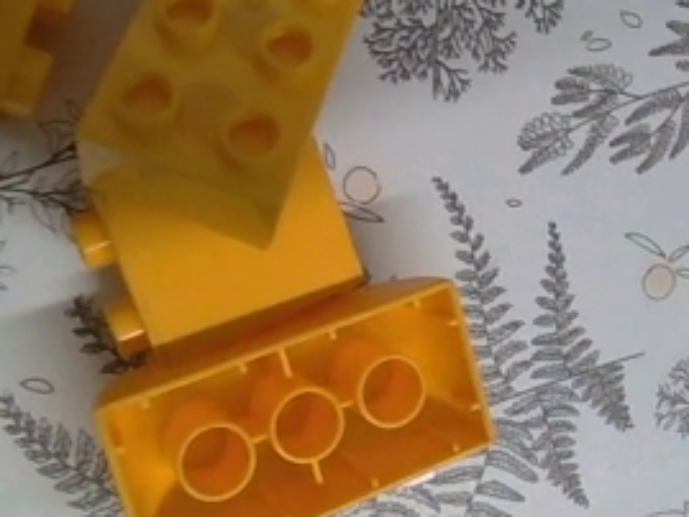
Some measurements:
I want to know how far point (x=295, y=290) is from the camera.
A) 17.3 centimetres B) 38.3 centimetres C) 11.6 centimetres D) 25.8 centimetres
A)
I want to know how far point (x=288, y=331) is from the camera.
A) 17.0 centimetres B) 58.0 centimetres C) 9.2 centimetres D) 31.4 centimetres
A)
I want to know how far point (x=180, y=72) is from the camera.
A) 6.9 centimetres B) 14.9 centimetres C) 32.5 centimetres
B)
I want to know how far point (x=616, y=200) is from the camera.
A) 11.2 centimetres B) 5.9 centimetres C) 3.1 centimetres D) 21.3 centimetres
D)
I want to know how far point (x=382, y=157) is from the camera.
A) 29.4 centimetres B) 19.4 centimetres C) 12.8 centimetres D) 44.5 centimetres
B)
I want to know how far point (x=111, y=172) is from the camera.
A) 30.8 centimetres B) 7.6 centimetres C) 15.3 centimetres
C)
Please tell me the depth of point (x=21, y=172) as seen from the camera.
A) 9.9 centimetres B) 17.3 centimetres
B)
